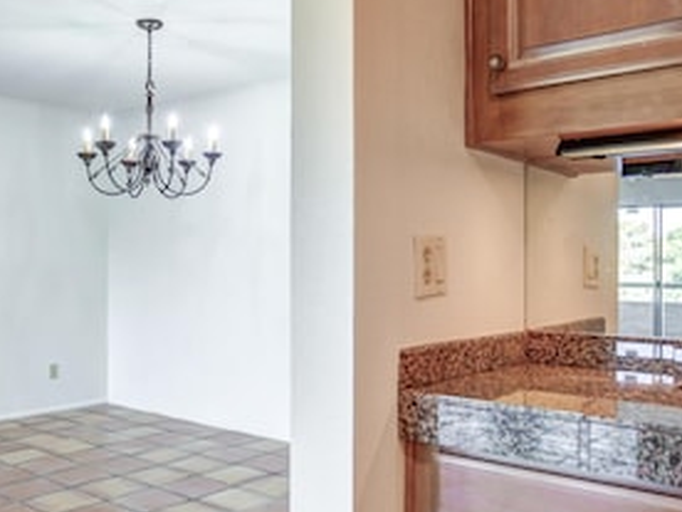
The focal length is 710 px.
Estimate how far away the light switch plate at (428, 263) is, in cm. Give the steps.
Edges: (429, 235), (430, 298)
Physical size: about 12.6 cm
Apparent size = sqrt((430 - 429)^2 + (298 - 235)^2) = 63 px
Depth = focal length * physical size / apparent size = 710 * 12.6 / 63 = 142.0 cm
